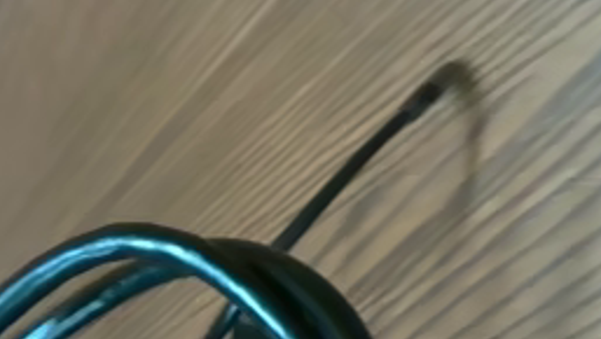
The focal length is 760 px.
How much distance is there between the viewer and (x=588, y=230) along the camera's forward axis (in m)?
0.240

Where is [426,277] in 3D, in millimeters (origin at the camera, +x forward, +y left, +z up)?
(288, -49, -42)

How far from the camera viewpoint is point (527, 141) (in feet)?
0.833

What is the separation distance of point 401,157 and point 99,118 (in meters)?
0.212

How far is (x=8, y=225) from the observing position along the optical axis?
533 mm

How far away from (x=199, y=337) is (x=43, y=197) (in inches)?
6.37

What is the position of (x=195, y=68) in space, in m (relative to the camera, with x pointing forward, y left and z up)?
(0.380, 0.048, 0.048)

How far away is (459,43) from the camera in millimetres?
272

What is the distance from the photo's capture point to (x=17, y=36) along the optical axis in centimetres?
50.2

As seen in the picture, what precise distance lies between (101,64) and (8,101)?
0.111 m

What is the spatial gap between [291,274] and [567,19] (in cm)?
17.9

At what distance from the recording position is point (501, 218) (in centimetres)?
26.3

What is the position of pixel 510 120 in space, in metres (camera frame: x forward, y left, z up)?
(0.258, -0.073, 0.017)

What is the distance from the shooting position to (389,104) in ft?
0.973

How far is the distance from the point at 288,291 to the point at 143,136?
1.077ft

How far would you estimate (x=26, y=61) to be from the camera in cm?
49.6

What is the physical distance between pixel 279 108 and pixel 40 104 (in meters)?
0.208

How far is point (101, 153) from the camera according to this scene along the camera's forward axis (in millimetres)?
445
